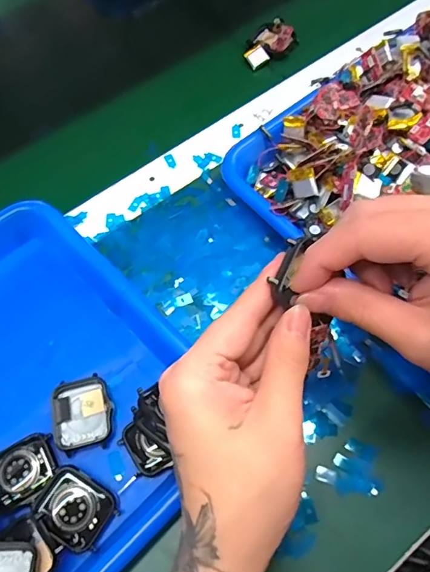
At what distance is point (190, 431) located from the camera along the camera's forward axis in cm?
19.2

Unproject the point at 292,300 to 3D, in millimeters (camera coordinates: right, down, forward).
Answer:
(38, 7, 220)

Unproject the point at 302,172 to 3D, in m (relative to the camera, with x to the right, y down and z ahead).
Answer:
(0.065, -0.084, 0.332)

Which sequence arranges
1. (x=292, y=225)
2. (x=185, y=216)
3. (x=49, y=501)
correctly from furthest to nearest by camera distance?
(x=185, y=216) → (x=292, y=225) → (x=49, y=501)

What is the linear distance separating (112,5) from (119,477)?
0.703 m

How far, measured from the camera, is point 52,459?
28.8 cm

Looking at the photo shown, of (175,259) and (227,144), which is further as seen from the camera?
(227,144)

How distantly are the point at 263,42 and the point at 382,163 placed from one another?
215mm

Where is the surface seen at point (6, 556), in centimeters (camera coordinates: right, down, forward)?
(-11.7, 15.3, 25.4)

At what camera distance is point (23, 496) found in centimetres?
27.5

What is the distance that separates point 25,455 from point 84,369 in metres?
0.065

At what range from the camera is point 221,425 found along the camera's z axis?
7.49 inches

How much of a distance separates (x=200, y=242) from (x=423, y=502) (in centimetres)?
23.5

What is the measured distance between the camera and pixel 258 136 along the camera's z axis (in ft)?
1.231

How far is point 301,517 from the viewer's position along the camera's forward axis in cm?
27.6

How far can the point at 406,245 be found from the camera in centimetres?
18.0

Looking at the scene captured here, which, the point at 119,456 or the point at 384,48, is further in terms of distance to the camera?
the point at 384,48

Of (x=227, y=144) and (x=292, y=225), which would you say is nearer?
(x=292, y=225)

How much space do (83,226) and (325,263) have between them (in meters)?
0.239

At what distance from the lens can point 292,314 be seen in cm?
21.6

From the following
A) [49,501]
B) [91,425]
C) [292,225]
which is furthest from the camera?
[292,225]

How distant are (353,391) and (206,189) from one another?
20.1 centimetres

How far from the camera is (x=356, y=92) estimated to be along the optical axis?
358 millimetres
